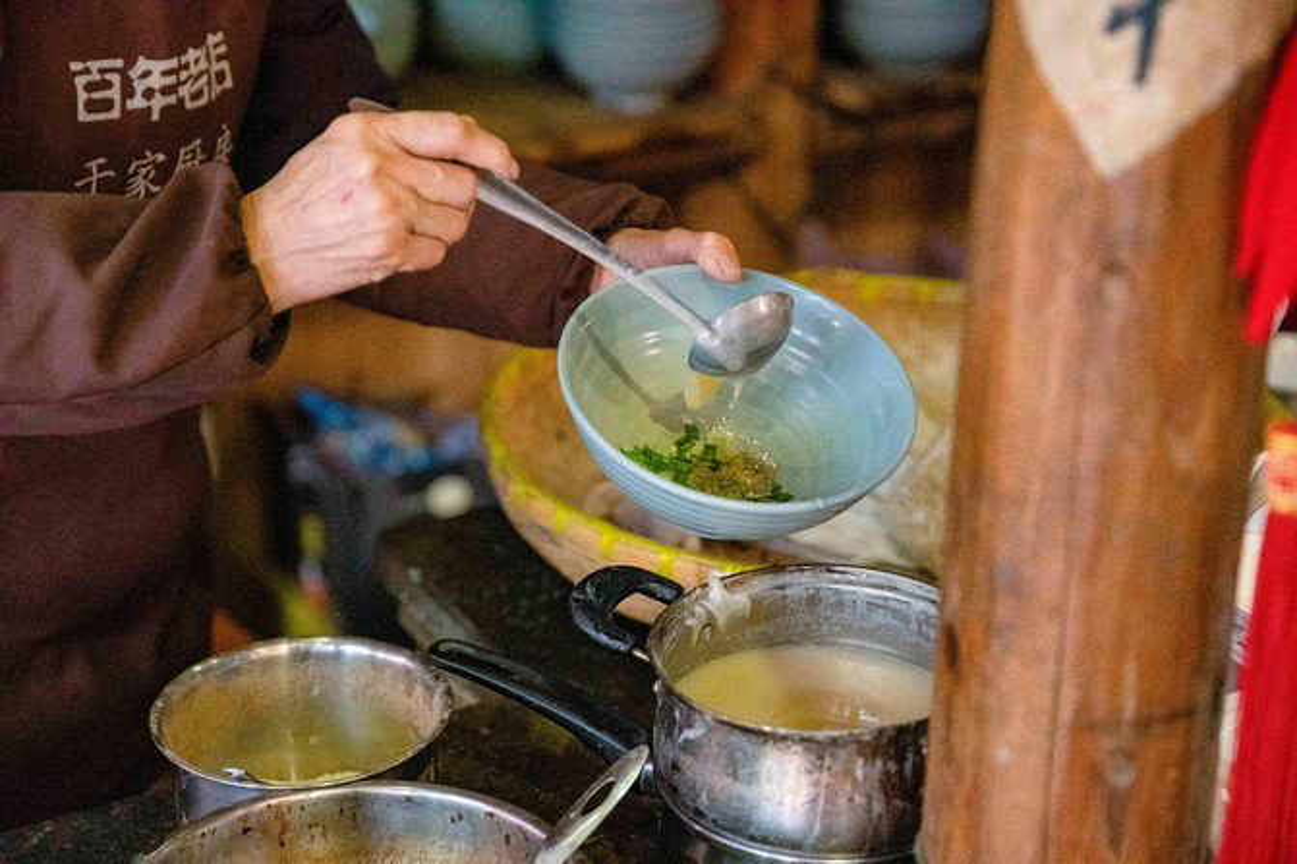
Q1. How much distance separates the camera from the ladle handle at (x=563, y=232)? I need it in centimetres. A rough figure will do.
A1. Roughly 112 centimetres.

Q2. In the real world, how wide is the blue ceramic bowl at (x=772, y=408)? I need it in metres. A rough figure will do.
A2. I'd estimate 0.21 metres.

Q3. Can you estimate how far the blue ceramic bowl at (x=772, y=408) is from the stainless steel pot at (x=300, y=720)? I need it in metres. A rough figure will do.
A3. Estimated: 0.33 metres.

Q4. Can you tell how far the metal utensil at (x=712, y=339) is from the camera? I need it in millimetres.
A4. It's 1175 millimetres away.

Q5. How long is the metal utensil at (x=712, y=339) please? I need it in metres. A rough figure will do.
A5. My estimate is 0.28 metres.

